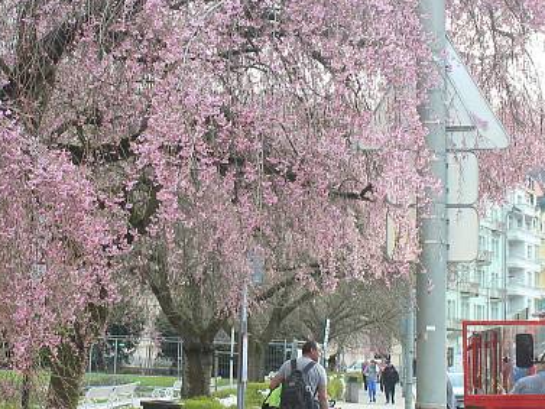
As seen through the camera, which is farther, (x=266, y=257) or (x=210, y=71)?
(x=266, y=257)

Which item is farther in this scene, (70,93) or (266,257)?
(266,257)

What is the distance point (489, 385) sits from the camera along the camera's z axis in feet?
52.3

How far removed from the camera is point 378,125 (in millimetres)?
7421

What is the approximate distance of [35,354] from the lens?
21.5ft

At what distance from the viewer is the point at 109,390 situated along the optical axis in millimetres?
27291

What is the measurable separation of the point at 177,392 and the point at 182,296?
7.18 m

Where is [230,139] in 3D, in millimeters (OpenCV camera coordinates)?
(-317, -490, 8362)

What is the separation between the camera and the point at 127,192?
1069 centimetres

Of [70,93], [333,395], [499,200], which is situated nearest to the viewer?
[70,93]

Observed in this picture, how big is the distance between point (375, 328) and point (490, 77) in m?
42.9

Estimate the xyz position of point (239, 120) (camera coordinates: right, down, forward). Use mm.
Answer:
(-245, -616, 8146)

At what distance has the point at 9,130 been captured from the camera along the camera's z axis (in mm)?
5963

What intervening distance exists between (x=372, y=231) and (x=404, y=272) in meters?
0.50

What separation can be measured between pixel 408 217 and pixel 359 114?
0.95 m

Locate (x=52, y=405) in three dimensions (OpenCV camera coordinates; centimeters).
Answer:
(-154, 141, 771)

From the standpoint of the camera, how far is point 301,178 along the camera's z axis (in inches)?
333

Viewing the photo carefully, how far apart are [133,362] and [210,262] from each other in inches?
2093

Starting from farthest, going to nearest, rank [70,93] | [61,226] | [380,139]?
[70,93] > [380,139] > [61,226]

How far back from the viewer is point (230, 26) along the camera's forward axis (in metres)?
7.92

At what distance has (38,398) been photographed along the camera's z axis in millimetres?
6983

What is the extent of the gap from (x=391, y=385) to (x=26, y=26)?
41238mm
